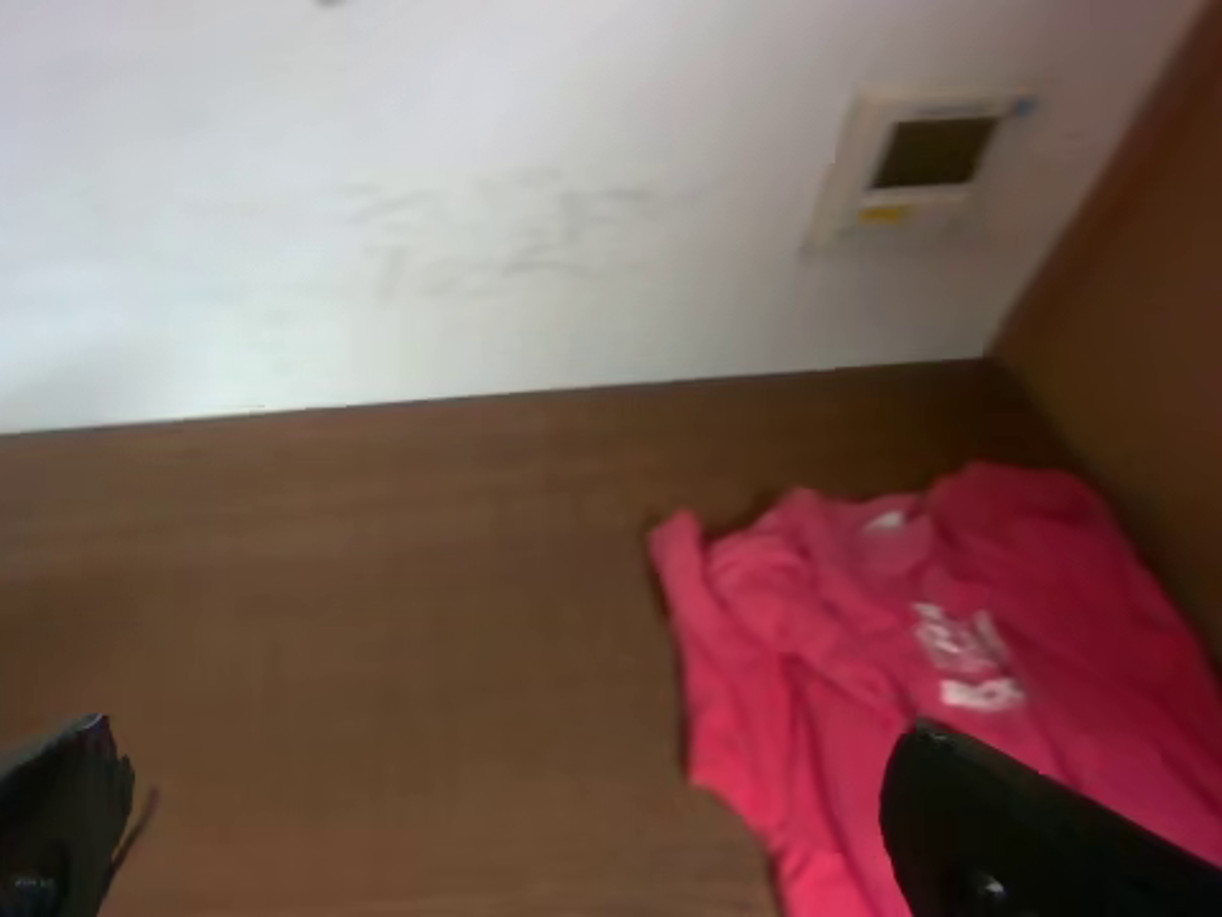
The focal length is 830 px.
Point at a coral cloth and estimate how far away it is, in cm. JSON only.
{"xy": [958, 607], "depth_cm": 57.8}
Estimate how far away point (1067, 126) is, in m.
0.587
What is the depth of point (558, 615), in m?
0.581
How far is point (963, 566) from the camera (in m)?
0.601
